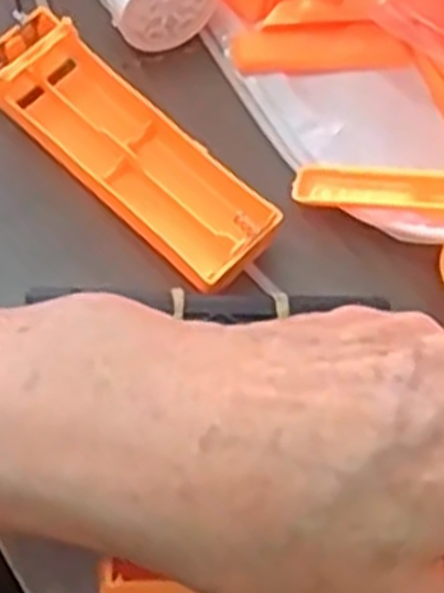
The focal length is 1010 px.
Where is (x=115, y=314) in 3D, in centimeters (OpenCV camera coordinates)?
(-2.2, 0.4, 21.3)

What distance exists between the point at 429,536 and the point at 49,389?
80 millimetres

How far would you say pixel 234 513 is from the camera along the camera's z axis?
7.54 inches

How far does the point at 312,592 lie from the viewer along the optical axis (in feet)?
0.65

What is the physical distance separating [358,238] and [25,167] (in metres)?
0.11

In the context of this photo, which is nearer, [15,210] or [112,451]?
[112,451]

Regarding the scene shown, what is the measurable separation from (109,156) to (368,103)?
93 mm

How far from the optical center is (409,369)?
206 millimetres

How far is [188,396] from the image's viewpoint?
0.20m

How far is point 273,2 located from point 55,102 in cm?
8.4

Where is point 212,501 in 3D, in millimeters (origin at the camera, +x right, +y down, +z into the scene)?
(-2, 39, 192)

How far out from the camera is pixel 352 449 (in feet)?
0.64

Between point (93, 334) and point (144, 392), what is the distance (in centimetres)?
1.8

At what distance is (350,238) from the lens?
33.3cm

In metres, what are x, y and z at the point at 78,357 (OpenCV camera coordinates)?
(-0.029, 0.012, 0.205)

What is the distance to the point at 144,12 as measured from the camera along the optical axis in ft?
1.09

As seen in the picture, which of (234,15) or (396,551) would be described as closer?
(396,551)

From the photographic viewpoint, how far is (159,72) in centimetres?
35.6

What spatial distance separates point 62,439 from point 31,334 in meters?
0.03

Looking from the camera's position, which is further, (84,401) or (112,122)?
(112,122)

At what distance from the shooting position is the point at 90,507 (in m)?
0.19
